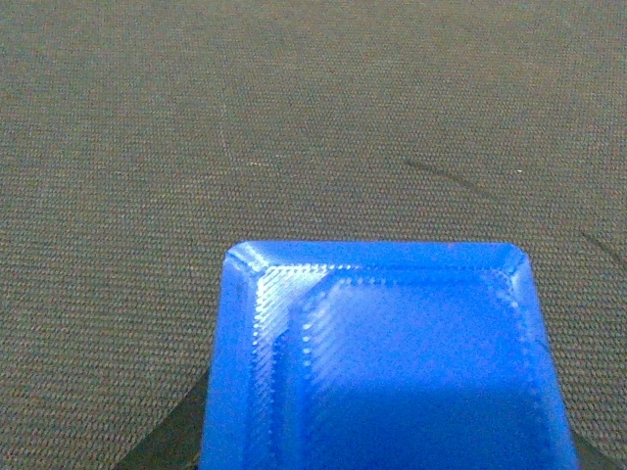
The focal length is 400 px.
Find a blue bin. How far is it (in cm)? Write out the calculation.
Position in the image: (364, 354)
Edge pixels: (214, 355), (550, 355)
Apparent size = 550 − 214 = 336 px
Physical size ≈ 5.2 cm
Depth = focal length × physical size ÷ apparent size = 400 × 5.2 ÷ 336 = 6.2 cm
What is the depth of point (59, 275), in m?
0.129
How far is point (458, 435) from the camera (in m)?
0.056
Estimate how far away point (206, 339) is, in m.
0.119
